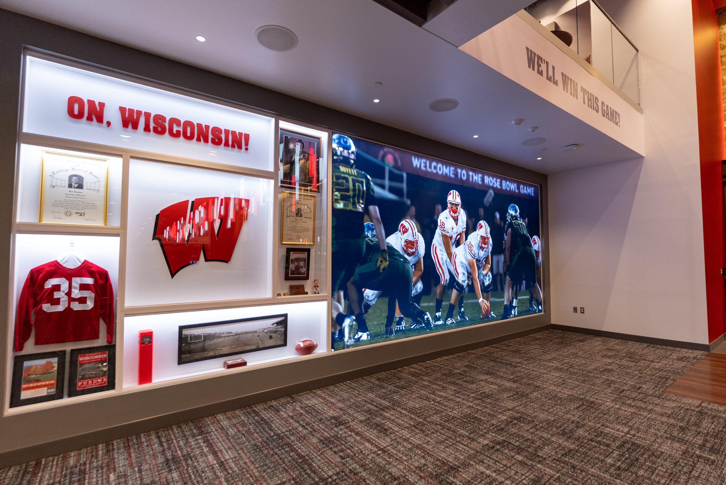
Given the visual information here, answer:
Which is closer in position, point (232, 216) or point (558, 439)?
point (558, 439)

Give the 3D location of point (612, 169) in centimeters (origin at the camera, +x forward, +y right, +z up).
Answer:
(628, 445, 130)

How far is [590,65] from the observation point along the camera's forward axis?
4.64 m

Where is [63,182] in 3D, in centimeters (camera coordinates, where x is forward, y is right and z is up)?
(263, -224, 45)

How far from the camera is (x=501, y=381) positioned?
395 centimetres

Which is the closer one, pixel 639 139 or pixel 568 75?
pixel 568 75

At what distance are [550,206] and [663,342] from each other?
297cm

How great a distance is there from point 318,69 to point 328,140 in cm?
92

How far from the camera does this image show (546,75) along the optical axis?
3.80 m

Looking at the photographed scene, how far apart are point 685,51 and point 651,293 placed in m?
3.88

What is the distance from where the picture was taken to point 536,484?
7.00 ft

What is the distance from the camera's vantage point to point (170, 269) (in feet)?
9.95

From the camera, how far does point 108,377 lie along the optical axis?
2.71 meters

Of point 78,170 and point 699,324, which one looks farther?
point 699,324

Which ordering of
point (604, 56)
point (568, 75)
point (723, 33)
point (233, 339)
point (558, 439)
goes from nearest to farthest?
point (558, 439) → point (233, 339) → point (568, 75) → point (604, 56) → point (723, 33)

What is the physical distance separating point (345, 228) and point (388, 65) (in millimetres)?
1790

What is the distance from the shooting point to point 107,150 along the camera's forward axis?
2.76 m

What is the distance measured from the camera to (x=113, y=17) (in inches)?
97.5

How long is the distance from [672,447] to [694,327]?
4.02m

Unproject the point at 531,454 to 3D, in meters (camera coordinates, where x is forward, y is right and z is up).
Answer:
(2.46, 1.18, -1.48)

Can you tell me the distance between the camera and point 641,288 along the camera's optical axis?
593 centimetres

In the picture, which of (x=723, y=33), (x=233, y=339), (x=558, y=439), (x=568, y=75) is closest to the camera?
(x=558, y=439)

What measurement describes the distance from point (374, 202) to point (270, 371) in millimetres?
2284
